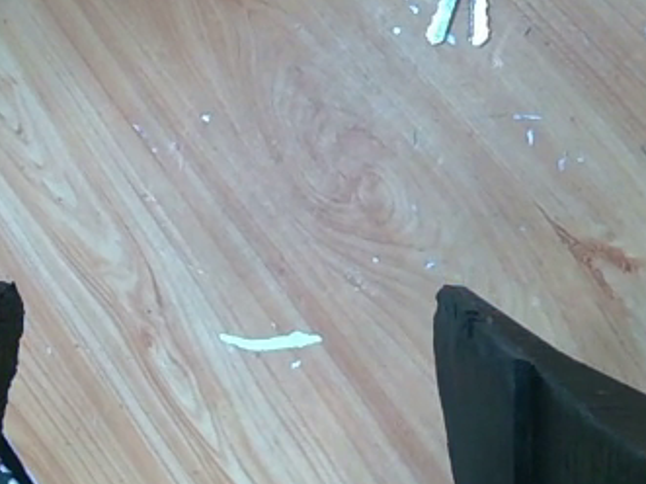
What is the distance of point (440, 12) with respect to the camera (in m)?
0.24

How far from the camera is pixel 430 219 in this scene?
24.5cm

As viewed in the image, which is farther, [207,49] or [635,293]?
[207,49]

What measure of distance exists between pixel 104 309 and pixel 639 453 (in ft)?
0.76

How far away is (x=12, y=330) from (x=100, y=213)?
147 mm

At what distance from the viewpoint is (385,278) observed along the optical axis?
25.1 cm

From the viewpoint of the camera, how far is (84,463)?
0.29 m

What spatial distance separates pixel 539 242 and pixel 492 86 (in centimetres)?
4.5

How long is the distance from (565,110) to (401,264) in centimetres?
6.3

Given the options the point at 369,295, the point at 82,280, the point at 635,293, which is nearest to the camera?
the point at 635,293

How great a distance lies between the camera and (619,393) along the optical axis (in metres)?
0.10

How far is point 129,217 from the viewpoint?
0.915 ft

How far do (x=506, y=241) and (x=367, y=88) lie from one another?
0.194ft

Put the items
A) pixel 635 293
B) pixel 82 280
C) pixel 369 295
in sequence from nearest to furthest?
pixel 635 293, pixel 369 295, pixel 82 280

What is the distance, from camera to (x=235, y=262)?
26.7 cm

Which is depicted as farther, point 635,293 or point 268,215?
point 268,215

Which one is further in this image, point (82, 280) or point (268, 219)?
point (82, 280)

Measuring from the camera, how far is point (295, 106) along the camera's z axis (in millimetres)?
255

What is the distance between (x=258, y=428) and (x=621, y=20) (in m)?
0.16

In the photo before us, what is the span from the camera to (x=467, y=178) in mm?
240

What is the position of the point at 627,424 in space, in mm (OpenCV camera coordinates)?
(31, 18, 88)

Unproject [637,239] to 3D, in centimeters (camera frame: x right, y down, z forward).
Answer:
(8.2, -0.1, 22.7)

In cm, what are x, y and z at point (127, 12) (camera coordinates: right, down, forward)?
(-6.5, -7.6, 27.2)
